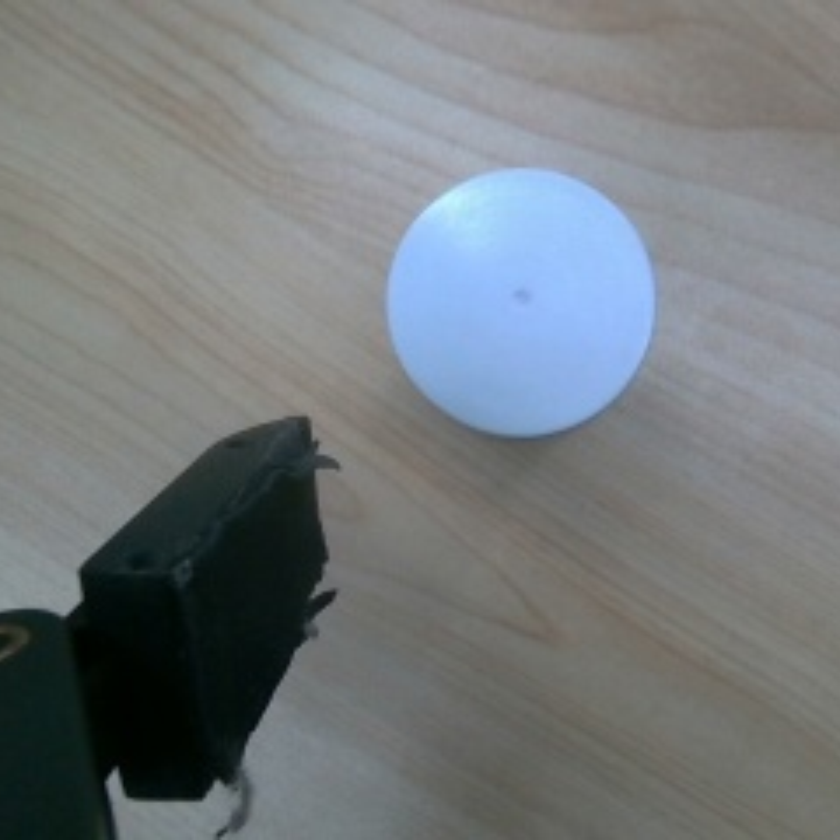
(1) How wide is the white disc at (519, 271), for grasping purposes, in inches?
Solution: 1.5 inches
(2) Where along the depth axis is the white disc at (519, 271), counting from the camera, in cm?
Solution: 11.3 centimetres
